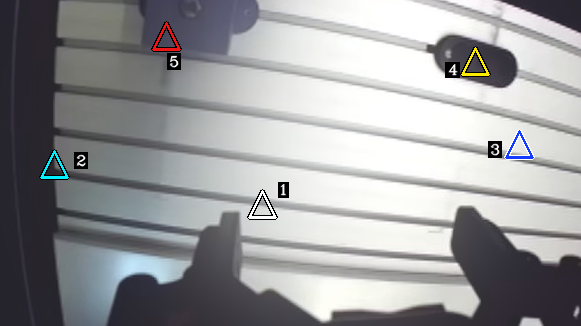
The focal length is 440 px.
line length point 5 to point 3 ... 42 centimetres
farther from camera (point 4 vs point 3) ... point 3
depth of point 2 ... 45 centimetres
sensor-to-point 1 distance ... 49 centimetres
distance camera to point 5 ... 35 centimetres
